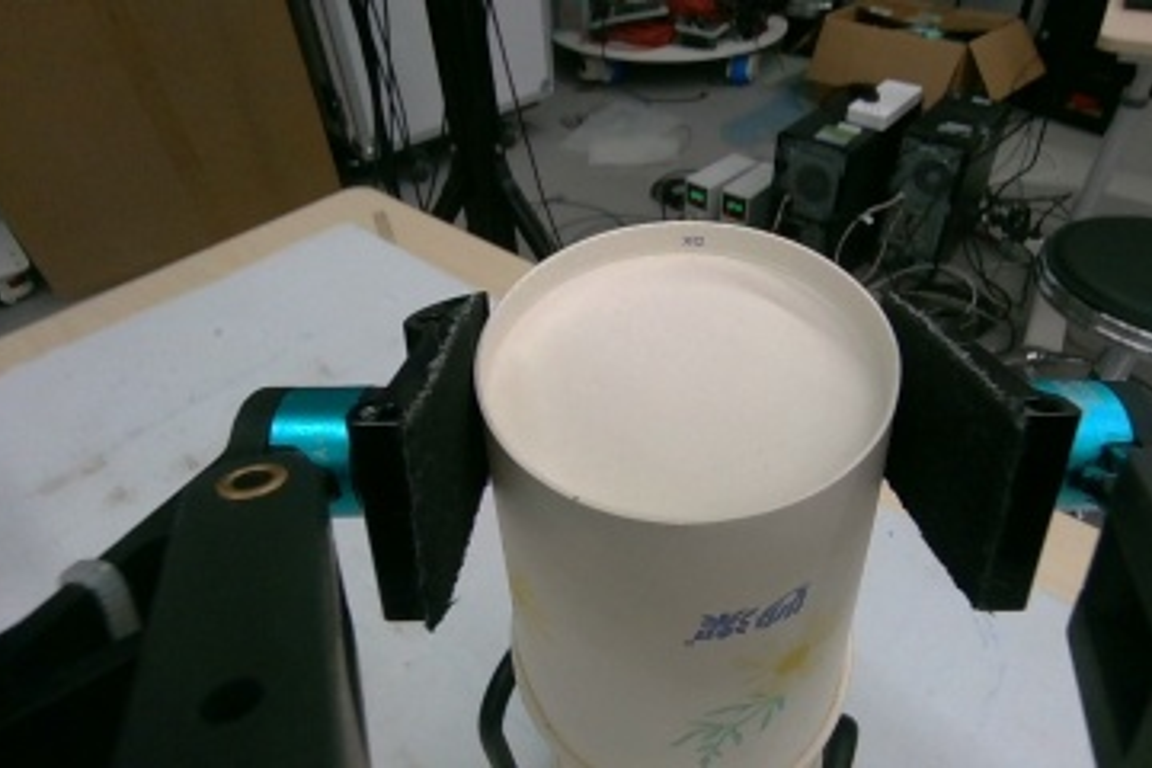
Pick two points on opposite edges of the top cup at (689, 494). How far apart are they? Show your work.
Actual size ≈ 5.0 cm
Edge pixels: (497, 494), (878, 494)
Size in the image = 878 − 497 = 381 px
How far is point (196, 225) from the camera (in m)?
1.756
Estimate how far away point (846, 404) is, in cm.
9.1
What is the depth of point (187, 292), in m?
0.558
